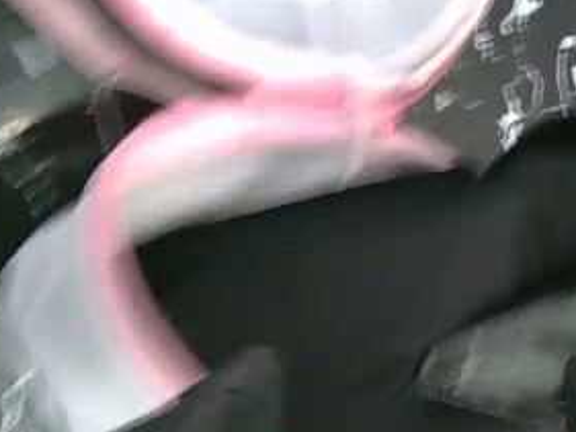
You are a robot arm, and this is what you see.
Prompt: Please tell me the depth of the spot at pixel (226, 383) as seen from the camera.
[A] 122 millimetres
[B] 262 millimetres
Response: A

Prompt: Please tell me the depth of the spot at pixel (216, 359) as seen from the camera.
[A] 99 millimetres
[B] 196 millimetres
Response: B

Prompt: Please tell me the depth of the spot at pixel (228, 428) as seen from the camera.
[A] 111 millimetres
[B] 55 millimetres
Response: A

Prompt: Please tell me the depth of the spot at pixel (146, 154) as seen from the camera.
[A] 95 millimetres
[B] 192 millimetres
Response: B

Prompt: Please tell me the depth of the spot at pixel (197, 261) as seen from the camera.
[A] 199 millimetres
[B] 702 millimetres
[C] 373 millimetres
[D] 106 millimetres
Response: A

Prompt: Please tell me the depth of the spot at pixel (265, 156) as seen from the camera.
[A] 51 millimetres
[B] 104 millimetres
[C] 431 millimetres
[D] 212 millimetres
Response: D

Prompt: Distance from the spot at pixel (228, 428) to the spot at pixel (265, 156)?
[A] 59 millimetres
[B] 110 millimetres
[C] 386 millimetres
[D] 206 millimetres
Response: B

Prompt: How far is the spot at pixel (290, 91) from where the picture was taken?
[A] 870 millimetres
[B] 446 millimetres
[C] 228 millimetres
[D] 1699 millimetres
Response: C

